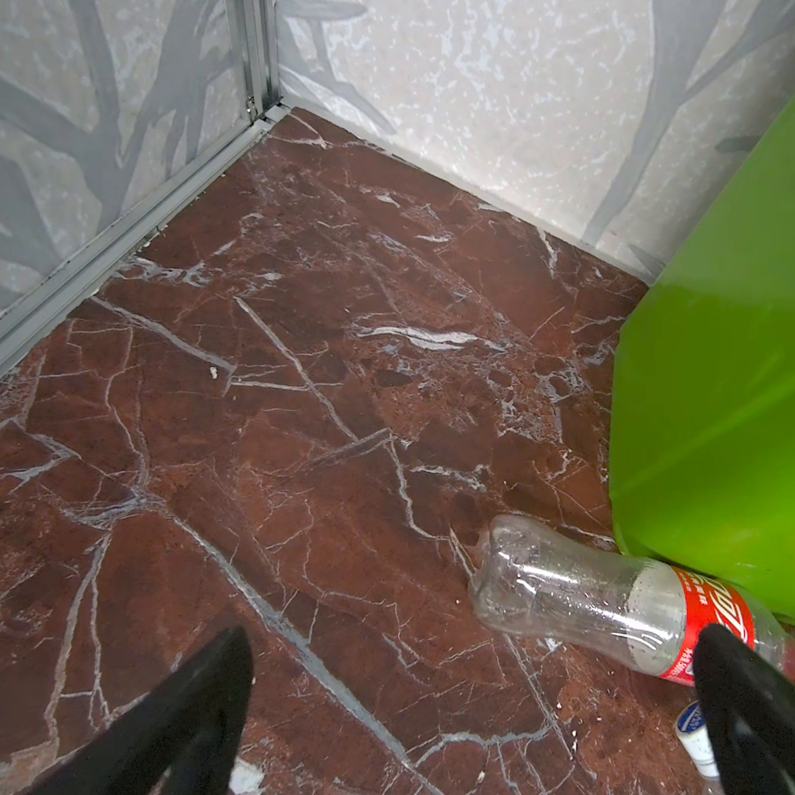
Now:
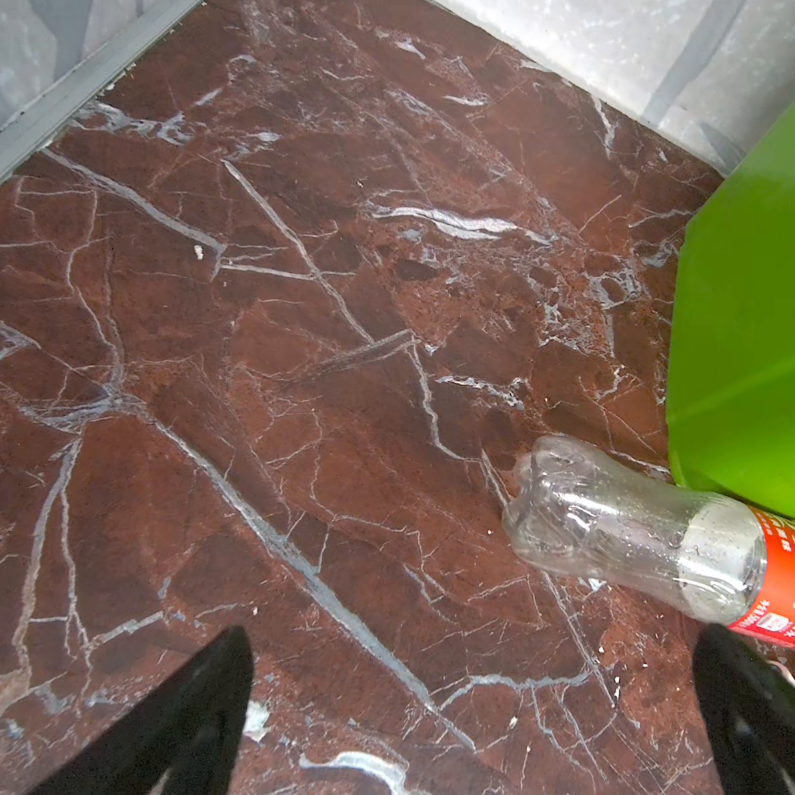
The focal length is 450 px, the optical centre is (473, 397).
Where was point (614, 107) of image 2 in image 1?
[556, 236]
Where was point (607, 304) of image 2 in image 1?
[555, 398]
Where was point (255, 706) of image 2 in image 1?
[251, 768]
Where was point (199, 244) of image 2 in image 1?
[214, 366]
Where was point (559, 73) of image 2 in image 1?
[510, 212]
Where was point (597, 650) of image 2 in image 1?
[555, 706]
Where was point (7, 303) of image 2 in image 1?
[56, 423]
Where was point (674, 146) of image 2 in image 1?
[607, 264]
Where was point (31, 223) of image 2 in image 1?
[78, 356]
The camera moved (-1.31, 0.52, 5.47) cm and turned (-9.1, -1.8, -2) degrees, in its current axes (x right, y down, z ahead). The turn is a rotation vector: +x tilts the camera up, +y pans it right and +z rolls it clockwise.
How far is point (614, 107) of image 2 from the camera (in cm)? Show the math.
Same point in image 1: (556, 236)
Lens distortion: small, but non-square pixels can throw off triangulation
Depth ≈ 39.4 cm
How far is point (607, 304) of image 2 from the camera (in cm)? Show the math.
Same point in image 1: (555, 398)
Lens distortion: small
Corrected for the turn = (555, 398) rotated by (9.1, 1.8, 2) degrees = (572, 329)
Parallax in x = 572 - 607 = -35 px
Pixels from centre = 572 - 473 = 99 px
Depth = (focal length * move right - pixels from centre * move ahead) / parallax = (450 * (-1.31) - 99 * 5.47) / (-35) = (-589.5 - 541.53) / (-35) = -1131.03 / (-35) = 32.3 cm
